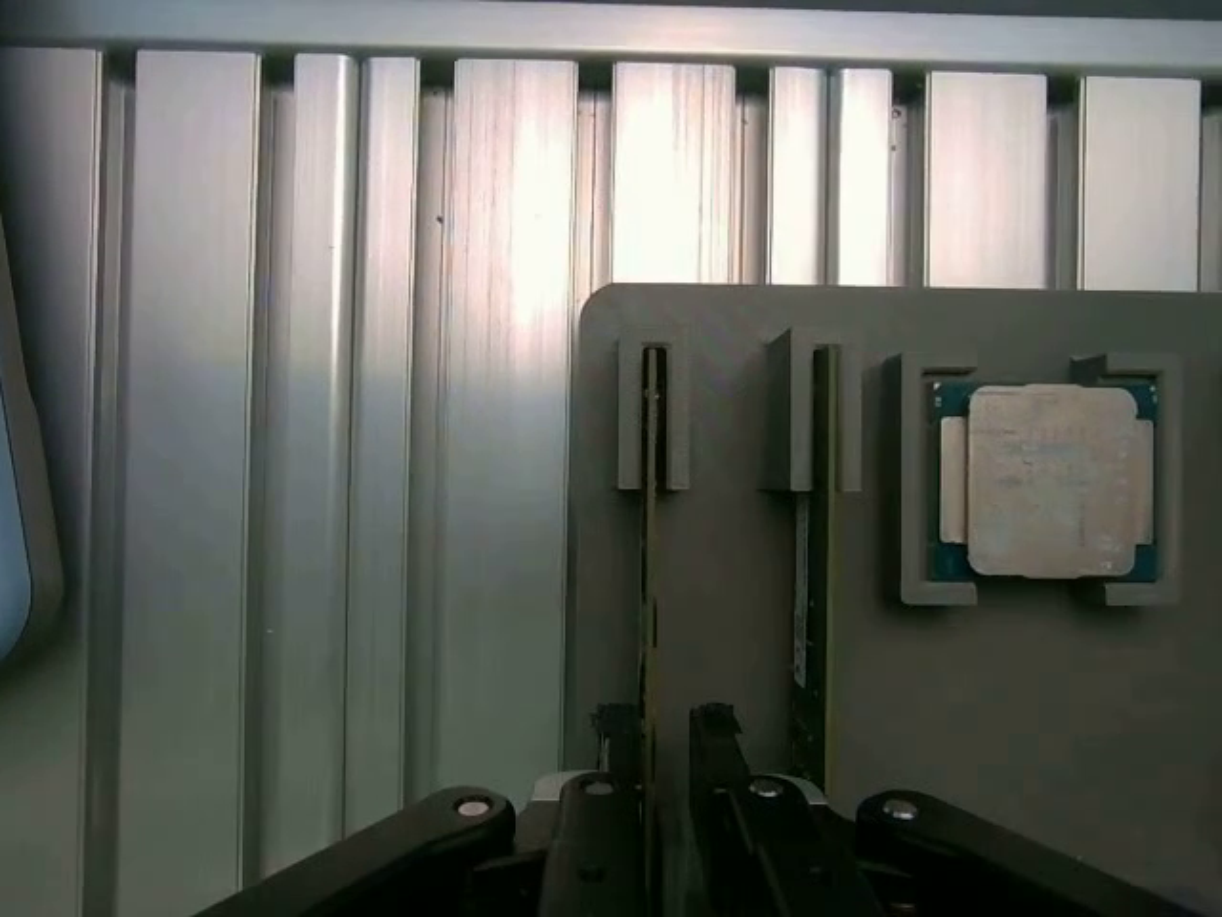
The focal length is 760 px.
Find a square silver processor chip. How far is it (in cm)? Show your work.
Location: (1058, 463)
Endpoints: (1059, 384), (1059, 577)
Size in pixels = 577 - 384 = 193 px
Actual size ≈ 4.3 cm
Depth = focal length * actual size / size in pixels = 760 * 4.3 / 193 = 16.9 cm
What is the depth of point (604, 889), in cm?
8.1
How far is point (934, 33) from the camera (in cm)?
19.1
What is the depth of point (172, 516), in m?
0.18
